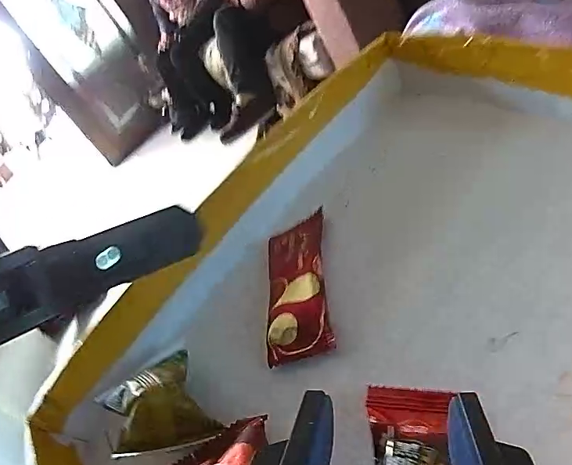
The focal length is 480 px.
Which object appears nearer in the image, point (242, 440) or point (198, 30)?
point (242, 440)

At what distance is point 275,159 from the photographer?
0.27 metres

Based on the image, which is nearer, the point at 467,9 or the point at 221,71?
the point at 467,9

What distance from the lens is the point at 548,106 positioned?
0.703 ft

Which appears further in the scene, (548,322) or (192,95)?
(192,95)

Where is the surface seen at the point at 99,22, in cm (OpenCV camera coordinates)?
(-119.9, -129.7, 263.8)

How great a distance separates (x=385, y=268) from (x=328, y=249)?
3.6 cm

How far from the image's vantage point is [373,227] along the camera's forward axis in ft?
0.77

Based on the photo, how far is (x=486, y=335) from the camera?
0.547ft

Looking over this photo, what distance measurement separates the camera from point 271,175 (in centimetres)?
27.0

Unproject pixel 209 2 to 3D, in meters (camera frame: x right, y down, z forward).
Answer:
(-0.395, -1.061, 2.051)

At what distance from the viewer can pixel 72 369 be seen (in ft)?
0.76

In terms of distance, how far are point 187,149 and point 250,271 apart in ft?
7.83

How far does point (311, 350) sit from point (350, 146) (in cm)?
13.4

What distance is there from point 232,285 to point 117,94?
2.99m

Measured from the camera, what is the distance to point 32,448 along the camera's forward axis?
206 mm

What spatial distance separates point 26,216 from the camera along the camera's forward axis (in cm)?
335.4

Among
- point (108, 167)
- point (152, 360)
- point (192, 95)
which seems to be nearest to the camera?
point (152, 360)

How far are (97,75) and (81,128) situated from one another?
0.34m

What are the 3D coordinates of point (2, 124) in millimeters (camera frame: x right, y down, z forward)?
(-2482, -961, 3581)

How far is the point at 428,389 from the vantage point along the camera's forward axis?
0.542 ft

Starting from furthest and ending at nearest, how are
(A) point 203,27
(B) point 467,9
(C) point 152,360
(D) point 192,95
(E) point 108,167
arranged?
(E) point 108,167
(D) point 192,95
(A) point 203,27
(B) point 467,9
(C) point 152,360

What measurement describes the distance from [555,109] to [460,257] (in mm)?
97
